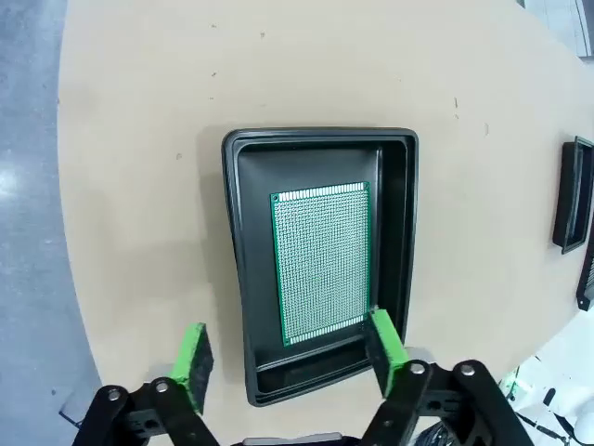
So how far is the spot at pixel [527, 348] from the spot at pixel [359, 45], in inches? 23.4 in
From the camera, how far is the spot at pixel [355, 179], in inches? 9.4 in
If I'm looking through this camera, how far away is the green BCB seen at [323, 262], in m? 0.244 m
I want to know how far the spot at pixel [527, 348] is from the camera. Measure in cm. 49.2 cm
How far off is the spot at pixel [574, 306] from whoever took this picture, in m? 0.597 m
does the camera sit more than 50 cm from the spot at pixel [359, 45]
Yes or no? no
